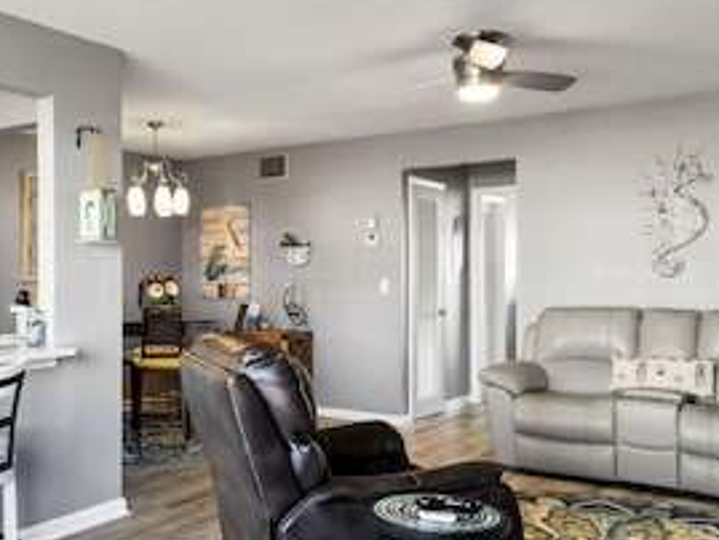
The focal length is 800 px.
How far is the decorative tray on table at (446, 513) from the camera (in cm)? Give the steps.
Edge pixels: (373, 513), (503, 514)
Physical size ≈ 37.5 cm
Apparent size = √((503 - 373)² + (514 - 513)²) = 130 px
Depth = focal length · physical size / apparent size = 800 · 37.5 / 130 = 230.8 cm
